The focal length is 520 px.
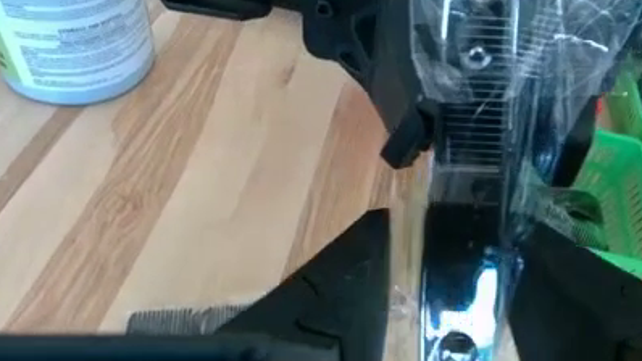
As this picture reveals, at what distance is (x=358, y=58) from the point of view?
138 millimetres

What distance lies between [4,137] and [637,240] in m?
0.438

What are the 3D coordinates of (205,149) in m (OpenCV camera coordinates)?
(-0.082, -0.024, 0.397)

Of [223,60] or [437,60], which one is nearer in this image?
[437,60]

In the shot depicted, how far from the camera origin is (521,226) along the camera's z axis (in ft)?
0.303

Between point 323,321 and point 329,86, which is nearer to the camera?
point 323,321

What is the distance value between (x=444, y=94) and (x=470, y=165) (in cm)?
1.4

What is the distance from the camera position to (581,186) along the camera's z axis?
39.1cm

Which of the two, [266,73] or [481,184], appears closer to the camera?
[481,184]

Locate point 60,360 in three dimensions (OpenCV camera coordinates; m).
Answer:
(-0.017, 0.012, 0.039)

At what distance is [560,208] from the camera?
0.372 metres

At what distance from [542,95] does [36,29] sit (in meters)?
0.355

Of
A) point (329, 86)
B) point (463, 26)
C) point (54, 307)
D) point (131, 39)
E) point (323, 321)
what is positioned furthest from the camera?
point (329, 86)

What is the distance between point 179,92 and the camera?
430mm

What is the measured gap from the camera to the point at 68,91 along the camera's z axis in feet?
1.308

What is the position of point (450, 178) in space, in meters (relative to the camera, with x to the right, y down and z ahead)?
(0.024, 0.000, 0.095)

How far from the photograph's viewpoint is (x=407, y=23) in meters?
0.091

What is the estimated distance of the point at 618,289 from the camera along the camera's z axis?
67 millimetres

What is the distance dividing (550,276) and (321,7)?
94 mm

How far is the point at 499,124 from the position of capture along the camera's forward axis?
91mm

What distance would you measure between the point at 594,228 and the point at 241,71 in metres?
0.310

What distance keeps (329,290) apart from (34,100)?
40.7cm

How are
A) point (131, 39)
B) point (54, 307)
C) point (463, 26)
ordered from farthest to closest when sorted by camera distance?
point (131, 39), point (54, 307), point (463, 26)
